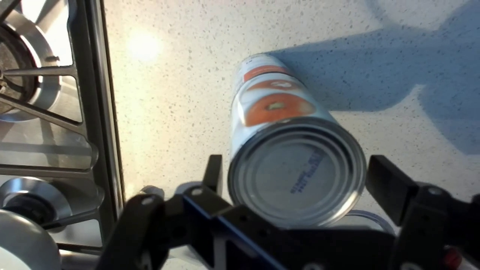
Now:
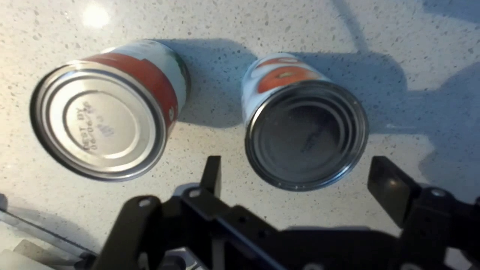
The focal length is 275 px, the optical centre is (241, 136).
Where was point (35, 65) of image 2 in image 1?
[187, 88]
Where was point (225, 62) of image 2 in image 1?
[321, 61]
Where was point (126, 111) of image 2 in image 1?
hidden
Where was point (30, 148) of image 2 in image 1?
[182, 150]
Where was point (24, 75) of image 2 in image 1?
[180, 97]
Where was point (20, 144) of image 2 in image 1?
[174, 148]
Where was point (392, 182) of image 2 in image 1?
on the gripper
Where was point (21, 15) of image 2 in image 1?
[180, 55]
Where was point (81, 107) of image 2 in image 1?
hidden
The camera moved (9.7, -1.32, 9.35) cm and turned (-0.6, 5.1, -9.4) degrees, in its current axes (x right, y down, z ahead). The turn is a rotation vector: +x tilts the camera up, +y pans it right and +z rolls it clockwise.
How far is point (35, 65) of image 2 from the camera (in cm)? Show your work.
In image 1: (187, 88)
Lens distortion: small
Corrected for the turn = (187, 88) rotated by (0.6, -5.1, 9.4) degrees = (170, 74)
Shift in x = 170 - 35 = 135 px
Pixels from centre = 170 - 241 = -71 px
Depth = (focal length × move right - pixels from centre × move ahead) / shift = (275 × 9.7 - (-71) × 9.35) / 135 = (2667.5 - (-663.85)) / 135 = 3331.35 / 135 = 24.7 cm
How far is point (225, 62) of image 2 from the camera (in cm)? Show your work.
In image 1: (321, 61)
Lens distortion: small
Corrected for the turn = (321, 61) rotated by (0.6, -5.1, 9.4) degrees = (306, 72)
Shift in x = 306 - 225 = 81 px
Pixels from centre = 306 - 241 = 65 px
Depth = (focal length × move right - pixels from centre × move ahead) / shift = (275 × 9.7 - 65 × 9.35) / 81 = (2667.5 - 607.75) / 81 = 2059.75 / 81 = 25.4 cm
